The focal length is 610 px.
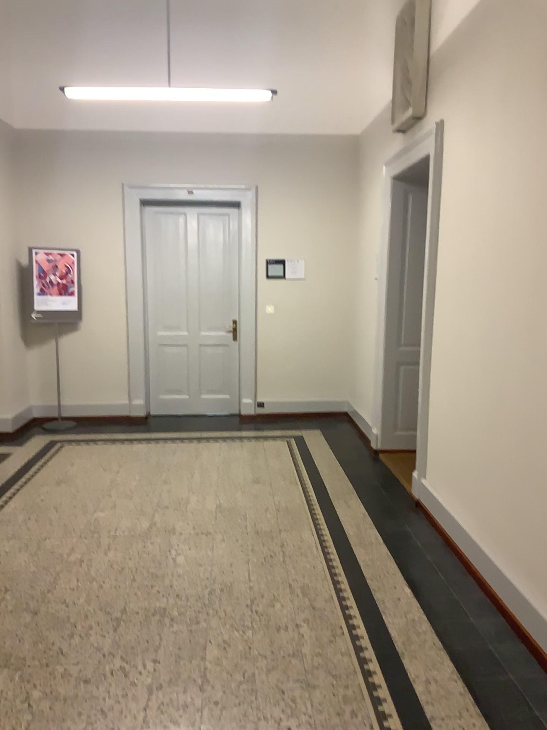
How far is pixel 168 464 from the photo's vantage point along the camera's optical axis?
494 cm

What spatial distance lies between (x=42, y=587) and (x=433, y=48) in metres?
3.90

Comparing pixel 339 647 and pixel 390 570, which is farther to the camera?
pixel 390 570

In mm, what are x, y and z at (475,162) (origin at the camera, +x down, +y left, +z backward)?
(-1039, -1088, -3238)

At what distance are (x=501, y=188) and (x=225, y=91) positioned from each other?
2517mm

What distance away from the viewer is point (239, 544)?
11.4 feet

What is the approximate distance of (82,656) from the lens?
2.47 meters

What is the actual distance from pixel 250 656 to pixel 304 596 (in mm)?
532

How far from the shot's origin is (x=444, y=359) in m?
3.73

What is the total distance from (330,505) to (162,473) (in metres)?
1.40

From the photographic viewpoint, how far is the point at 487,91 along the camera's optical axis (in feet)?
10.1

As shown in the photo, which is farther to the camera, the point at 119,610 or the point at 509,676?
the point at 119,610

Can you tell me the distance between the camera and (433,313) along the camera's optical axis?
148 inches

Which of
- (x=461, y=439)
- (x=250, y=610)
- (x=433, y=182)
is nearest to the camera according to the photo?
(x=250, y=610)

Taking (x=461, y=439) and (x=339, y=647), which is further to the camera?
(x=461, y=439)

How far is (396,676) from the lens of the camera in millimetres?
2359

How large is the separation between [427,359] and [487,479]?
0.99 meters

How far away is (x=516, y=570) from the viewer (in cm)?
274

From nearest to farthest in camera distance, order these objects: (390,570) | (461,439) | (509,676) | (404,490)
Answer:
(509,676), (390,570), (461,439), (404,490)

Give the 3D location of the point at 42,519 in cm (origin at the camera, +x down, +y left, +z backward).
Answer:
(103, 146, -386)

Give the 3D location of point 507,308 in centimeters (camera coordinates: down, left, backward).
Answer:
(-23, -110, -284)

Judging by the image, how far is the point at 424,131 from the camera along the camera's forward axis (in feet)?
13.1

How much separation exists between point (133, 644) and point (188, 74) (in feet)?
11.6
